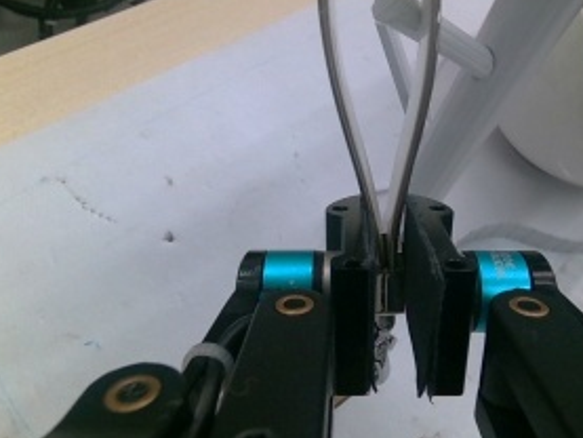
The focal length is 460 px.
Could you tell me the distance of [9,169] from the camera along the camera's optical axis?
244 millimetres

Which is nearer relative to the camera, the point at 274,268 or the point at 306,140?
the point at 274,268

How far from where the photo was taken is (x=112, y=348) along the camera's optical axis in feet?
0.685

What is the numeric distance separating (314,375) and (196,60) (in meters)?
0.268

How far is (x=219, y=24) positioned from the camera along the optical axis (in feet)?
1.077

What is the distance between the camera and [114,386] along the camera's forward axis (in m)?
0.061

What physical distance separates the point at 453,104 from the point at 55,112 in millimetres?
238

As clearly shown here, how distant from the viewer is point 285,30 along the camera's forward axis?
0.313 metres

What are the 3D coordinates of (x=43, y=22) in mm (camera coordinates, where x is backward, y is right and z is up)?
(-1003, -502, 402)

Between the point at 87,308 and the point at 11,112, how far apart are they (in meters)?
0.138

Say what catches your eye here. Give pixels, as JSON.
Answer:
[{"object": "peg", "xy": [457, 49]}]

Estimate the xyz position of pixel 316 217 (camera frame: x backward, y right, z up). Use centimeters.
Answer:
(-24.9, 1.4, 0.1)

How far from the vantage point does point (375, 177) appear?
0.869 feet

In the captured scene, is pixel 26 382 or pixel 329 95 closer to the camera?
pixel 26 382

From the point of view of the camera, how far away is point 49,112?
11.19 inches

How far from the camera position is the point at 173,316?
21.8 cm

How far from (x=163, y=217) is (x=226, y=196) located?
33 millimetres

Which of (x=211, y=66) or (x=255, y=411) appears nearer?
(x=255, y=411)
